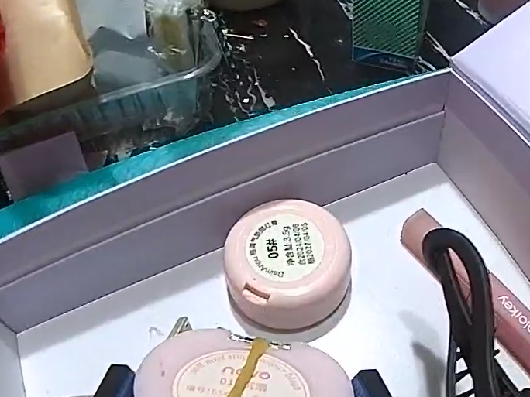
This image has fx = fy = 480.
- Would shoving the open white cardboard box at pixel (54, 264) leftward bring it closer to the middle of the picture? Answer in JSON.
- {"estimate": "no"}
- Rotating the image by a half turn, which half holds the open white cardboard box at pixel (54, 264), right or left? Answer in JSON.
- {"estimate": "right"}
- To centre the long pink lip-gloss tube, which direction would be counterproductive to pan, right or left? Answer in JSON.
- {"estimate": "left"}
